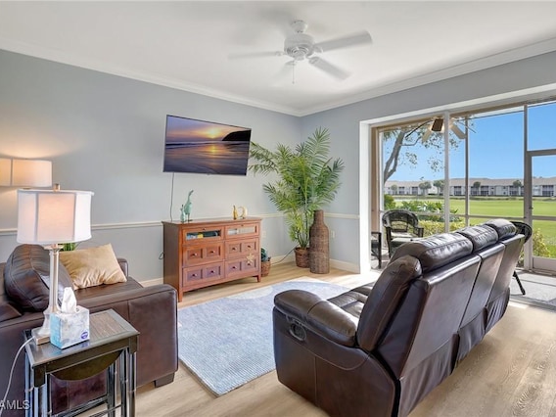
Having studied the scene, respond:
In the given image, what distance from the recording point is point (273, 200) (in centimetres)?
524

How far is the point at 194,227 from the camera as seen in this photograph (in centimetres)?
373

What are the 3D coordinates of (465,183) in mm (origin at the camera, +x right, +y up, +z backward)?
(2746, 367, -4576)

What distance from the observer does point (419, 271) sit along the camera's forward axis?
4.49ft

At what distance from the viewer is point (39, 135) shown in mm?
3145

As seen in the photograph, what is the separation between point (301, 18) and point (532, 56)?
2460mm

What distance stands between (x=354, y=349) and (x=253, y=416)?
2.42 feet

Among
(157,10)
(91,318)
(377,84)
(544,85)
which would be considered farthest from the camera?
(377,84)

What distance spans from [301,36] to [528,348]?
312 centimetres

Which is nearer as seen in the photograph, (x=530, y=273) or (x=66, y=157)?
(x=66, y=157)

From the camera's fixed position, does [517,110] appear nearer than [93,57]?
No

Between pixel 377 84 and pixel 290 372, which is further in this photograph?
pixel 377 84

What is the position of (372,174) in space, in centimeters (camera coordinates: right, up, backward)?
(161, 58, -531)

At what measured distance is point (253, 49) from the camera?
10.2 feet

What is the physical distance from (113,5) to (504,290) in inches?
153

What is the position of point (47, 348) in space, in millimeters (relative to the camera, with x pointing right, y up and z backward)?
(-968, -589, -1301)

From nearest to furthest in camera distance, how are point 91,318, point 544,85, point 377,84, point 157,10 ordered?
point 91,318 → point 157,10 → point 544,85 → point 377,84

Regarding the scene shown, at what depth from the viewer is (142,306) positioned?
6.01 feet

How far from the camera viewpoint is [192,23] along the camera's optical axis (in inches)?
104

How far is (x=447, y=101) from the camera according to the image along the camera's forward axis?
379cm

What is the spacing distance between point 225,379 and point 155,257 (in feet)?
7.51

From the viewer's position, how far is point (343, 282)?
14.3 ft

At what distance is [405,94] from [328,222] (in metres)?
2.26
